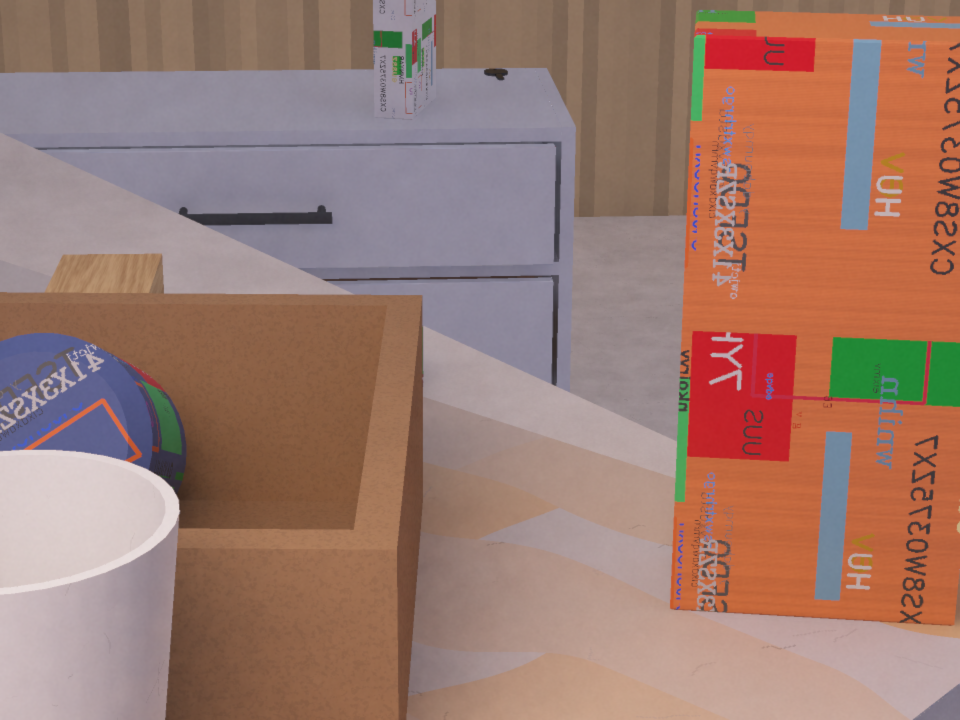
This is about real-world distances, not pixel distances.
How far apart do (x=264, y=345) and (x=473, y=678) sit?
0.151 metres

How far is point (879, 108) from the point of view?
569mm

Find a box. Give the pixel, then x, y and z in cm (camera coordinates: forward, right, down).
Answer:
[821, 320], at (59.2, 10.0, -1.2)

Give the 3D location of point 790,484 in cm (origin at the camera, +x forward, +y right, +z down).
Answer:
(61.1, 9.4, 3.8)

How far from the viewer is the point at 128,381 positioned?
57.9cm

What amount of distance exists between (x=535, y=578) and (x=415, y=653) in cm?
6.3

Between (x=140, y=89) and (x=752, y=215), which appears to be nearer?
(x=752, y=215)

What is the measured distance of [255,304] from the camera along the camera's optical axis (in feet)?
2.215

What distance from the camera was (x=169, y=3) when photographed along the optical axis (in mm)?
3844

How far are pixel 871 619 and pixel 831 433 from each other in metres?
0.063

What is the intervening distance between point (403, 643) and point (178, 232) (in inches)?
20.18

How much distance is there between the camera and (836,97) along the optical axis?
56.9 centimetres

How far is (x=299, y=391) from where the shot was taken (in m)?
0.686

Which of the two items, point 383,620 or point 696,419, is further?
point 696,419

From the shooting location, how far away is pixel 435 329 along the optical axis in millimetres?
1947

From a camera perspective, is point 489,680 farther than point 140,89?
No

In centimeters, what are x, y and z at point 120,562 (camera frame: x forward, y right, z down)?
(42.0, -7.5, 4.2)

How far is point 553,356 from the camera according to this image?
2.013m
